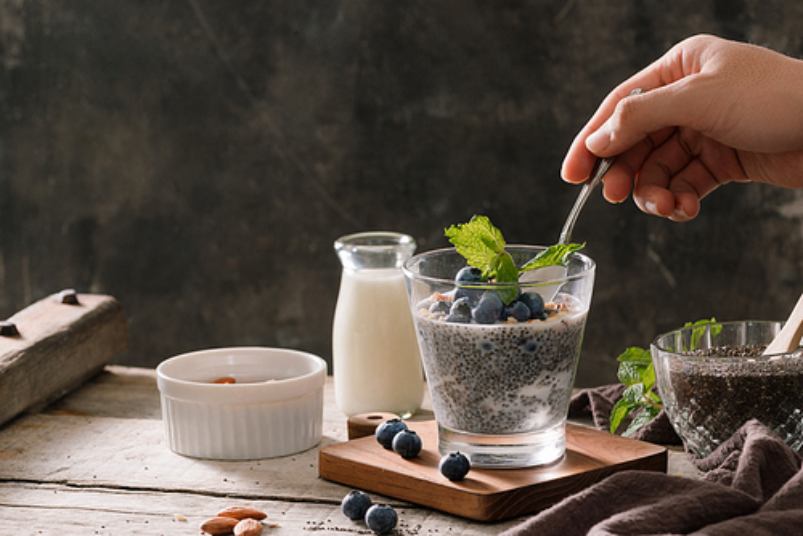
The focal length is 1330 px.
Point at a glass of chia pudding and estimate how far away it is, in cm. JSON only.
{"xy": [500, 353], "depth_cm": 58.2}
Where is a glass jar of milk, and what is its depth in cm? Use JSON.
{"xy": [375, 328], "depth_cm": 72.9}
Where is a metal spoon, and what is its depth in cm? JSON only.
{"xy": [570, 227], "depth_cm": 65.2}
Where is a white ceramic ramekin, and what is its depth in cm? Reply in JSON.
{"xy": [241, 405], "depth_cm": 65.3}
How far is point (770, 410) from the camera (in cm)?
60.1
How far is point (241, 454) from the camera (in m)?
0.65
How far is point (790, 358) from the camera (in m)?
0.60
